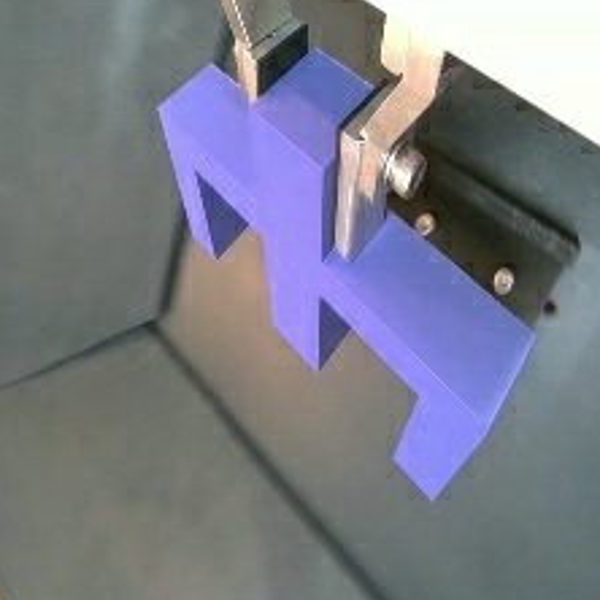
Looking at this photo, is the surface at (368,193) or the surface at (350,482) farther from where the picture was taken?
=> The surface at (350,482)
Looking at this photo, is the surface at (171,39) or the surface at (66,471) farther from where the picture was taken?
=> The surface at (66,471)
Looking at this photo, is the surface at (441,504) or the surface at (301,477) farther from where the picture was taken?
=> The surface at (301,477)
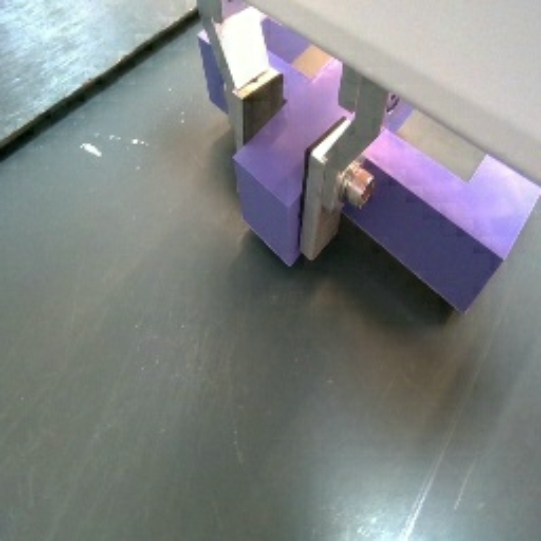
Looking at this photo, is the surface at (470,385) or the surface at (193,72) farther from where the picture was taken?
=> The surface at (193,72)
Looking at this photo, is the surface at (47,51) or the surface at (233,455) farther from where the picture was taken?
=> The surface at (47,51)
